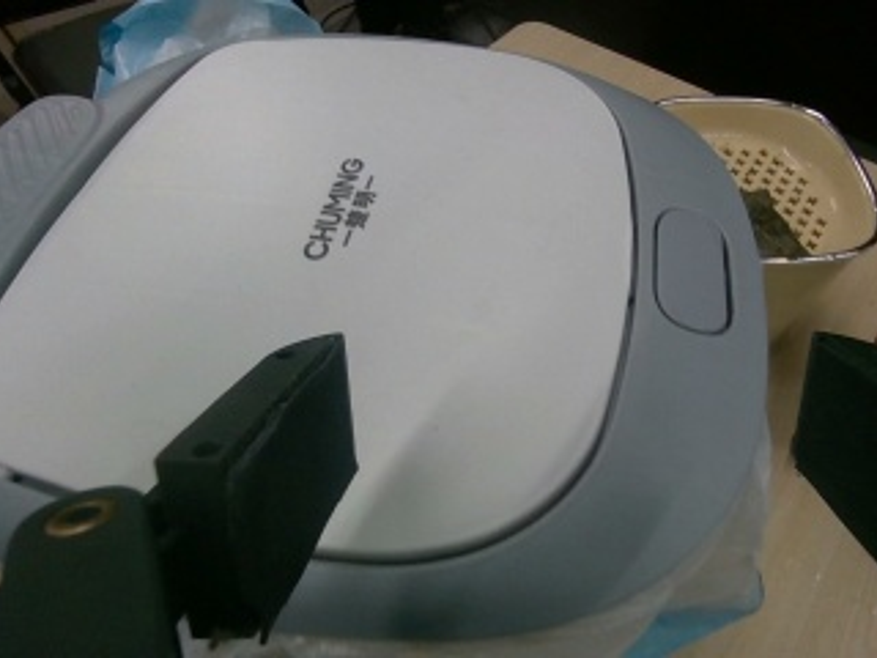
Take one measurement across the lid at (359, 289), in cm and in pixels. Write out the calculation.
Actual size ≈ 14.6 cm
Edges: (65, 215), (618, 354)
Apparent size = √((618 - 65)² + (354 - 215)²) = 570 px
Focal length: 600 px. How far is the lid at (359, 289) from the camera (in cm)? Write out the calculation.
Distance = focal length · actual size / apparent size = 600 · 14.6 / 570 = 15.4 cm
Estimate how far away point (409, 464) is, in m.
0.125
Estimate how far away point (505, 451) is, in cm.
12.6
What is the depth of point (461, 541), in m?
0.115
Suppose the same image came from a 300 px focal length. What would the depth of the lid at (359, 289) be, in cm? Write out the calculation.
Distance = focal length · actual size / apparent size = 300 · 14.6 / 570 = 7.7 cm
